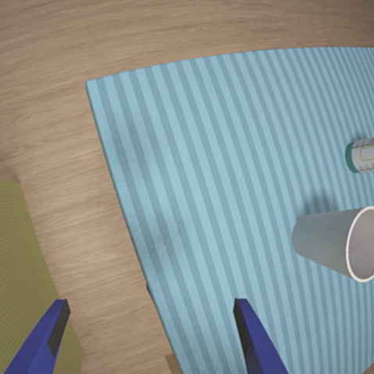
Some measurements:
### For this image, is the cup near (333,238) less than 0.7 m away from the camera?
yes

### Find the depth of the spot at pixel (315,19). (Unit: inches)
around 50.7 in

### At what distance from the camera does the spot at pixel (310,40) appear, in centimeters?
around 125.5 cm

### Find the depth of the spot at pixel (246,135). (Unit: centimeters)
around 34.6 cm

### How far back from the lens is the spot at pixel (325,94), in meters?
around 0.394 m

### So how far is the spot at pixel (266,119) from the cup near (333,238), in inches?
around 6.9 in

